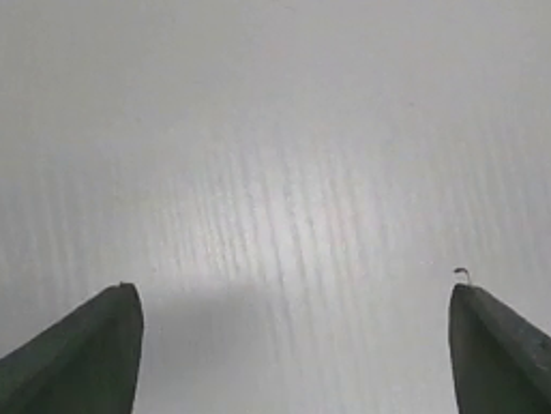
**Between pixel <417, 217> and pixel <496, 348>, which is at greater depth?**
Pixel <417, 217>

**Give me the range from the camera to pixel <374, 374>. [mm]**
Approx. 245 millimetres

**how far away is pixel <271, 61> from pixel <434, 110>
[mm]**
Approx. 52 millimetres

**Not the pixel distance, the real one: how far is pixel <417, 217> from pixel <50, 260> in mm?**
Approx. 106 millimetres

